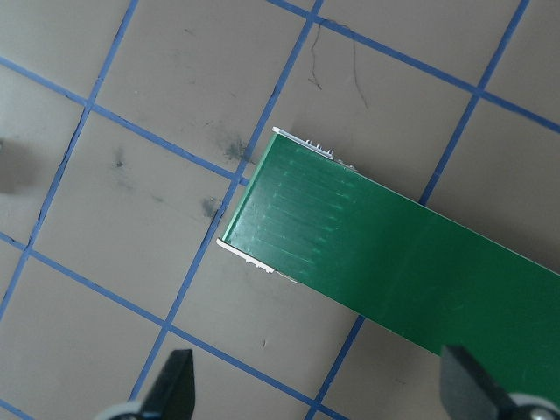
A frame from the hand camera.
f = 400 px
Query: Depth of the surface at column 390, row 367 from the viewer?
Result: approximately 0.555 meters
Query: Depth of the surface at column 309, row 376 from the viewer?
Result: approximately 0.568 meters
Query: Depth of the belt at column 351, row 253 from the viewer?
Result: approximately 0.482 meters
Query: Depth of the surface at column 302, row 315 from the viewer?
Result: approximately 0.565 meters
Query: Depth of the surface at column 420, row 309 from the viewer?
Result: approximately 0.476 meters
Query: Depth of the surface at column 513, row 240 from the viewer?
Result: approximately 0.531 meters
